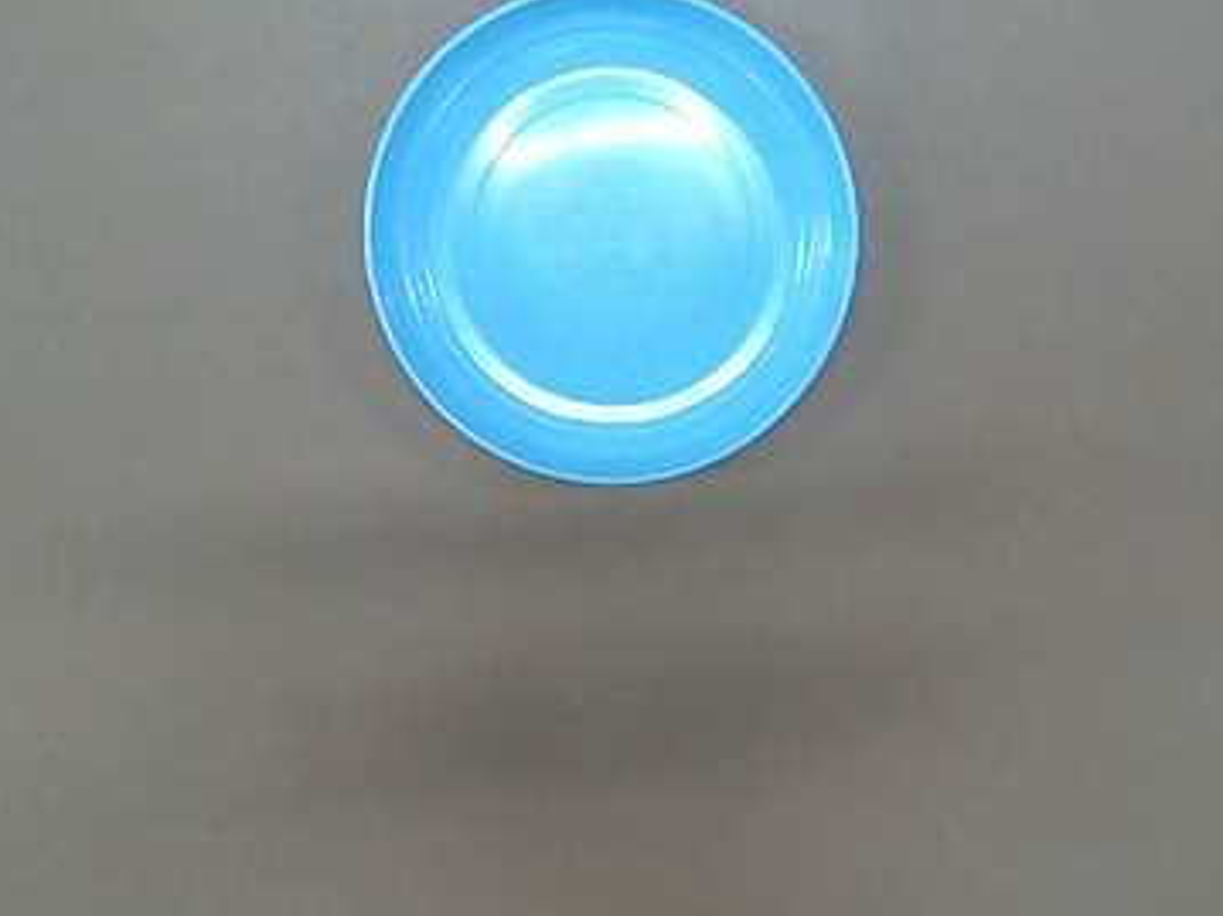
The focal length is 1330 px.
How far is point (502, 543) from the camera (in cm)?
57.6
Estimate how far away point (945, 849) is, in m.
0.611
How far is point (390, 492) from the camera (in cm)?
57.1
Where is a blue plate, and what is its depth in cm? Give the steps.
Position in the image: (611, 199)
Opposite edges: (366, 233), (856, 233)
Apparent span = 856 − 366 = 490 px
True span ≈ 19.6 cm
Distance = focal length × true span / apparent span = 1330 × 19.6 / 490 = 53.2 cm
